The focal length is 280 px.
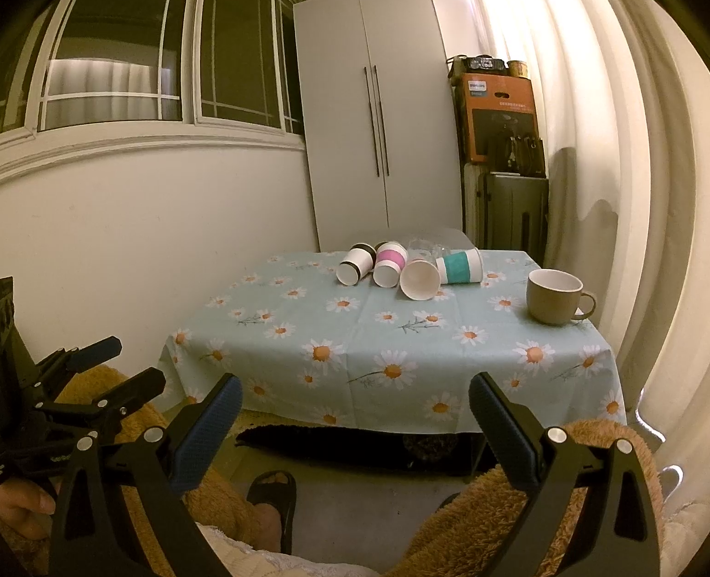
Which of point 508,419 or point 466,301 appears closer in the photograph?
point 508,419

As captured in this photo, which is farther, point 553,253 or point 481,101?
point 481,101

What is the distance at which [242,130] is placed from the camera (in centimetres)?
111.9

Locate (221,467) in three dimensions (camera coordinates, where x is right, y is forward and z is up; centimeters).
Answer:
(-37.2, 60.1, -49.1)

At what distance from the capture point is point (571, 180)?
0.859m

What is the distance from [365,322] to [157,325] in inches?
27.63

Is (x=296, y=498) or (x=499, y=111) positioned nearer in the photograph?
(x=296, y=498)

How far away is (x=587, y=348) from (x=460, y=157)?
160.0 cm

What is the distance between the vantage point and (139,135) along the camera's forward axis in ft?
1.870

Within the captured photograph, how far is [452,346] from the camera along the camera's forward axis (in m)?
0.369

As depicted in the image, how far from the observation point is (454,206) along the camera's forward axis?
1.710 metres

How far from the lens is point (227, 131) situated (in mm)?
1002

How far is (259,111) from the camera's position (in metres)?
1.300

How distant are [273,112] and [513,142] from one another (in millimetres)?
1345

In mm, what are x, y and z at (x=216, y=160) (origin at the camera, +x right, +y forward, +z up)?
(-570, 982, 534)

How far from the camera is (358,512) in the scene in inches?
19.09

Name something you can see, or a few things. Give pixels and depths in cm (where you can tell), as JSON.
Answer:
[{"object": "beige mug", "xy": [557, 297], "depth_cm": 34.3}, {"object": "dark band", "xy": [356, 264]}]

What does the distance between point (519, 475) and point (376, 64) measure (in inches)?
80.99
